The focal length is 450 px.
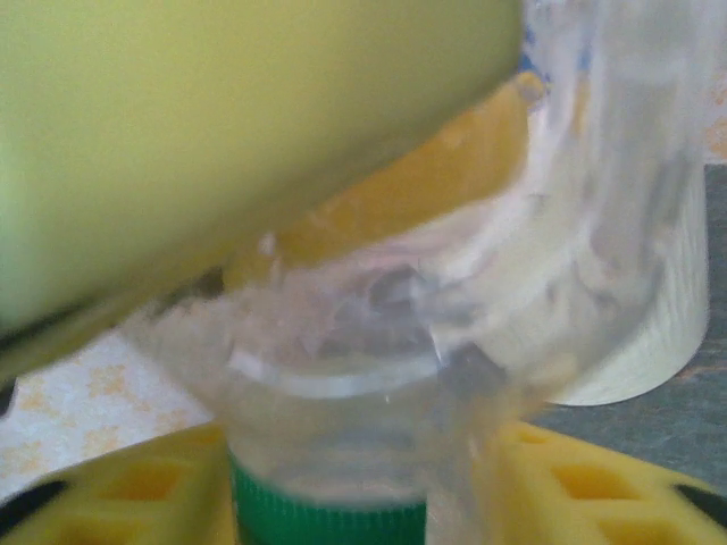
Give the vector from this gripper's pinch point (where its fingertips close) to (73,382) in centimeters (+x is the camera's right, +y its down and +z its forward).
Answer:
(-40.3, 12.0, 50.7)

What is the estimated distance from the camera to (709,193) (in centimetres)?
49.7

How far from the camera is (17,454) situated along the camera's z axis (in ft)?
1.919

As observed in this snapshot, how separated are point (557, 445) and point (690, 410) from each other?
1.223 feet

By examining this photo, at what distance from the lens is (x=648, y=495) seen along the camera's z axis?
6.3 centimetres

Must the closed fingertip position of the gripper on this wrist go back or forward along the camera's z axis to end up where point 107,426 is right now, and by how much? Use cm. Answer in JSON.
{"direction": "forward", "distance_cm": 54.5}

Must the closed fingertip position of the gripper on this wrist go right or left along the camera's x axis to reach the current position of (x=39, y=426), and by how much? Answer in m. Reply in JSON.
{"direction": "left", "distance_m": 0.442}

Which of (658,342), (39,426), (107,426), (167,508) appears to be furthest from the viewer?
(107,426)

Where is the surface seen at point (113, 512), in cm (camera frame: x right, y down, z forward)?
(-3.3, 3.2, 5.7)

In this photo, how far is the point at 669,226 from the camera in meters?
0.303

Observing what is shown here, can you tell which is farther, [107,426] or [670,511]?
[107,426]

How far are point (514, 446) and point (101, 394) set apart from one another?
2.281ft

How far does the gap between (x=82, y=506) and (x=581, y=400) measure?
42.0 centimetres

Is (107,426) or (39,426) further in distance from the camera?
(107,426)

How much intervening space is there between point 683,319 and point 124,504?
40.5cm

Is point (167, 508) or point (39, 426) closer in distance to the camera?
point (167, 508)

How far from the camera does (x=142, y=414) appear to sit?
2.173 feet

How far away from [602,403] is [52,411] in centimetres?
67.2

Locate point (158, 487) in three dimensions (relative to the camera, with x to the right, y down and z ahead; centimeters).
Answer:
(-3.4, 3.6, 7.2)

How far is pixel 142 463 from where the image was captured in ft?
0.229

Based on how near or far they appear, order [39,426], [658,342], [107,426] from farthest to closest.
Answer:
[107,426], [39,426], [658,342]

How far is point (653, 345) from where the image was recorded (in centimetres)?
34.9

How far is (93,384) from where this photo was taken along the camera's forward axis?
2.019 ft

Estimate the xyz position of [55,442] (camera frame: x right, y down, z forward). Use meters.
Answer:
(-0.431, 0.239, 0.606)

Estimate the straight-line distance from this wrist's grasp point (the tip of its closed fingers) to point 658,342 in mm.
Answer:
344

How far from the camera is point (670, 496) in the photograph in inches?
2.40

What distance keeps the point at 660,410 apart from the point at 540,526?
386mm
